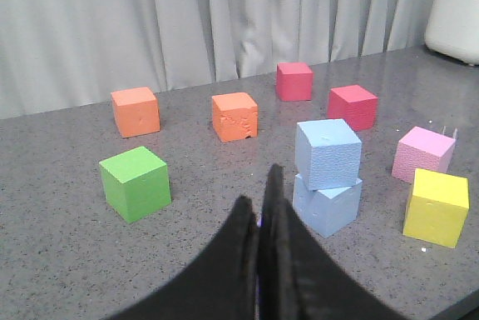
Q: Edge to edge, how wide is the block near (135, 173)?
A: Close to 8.7cm.
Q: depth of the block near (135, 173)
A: 48.9cm.
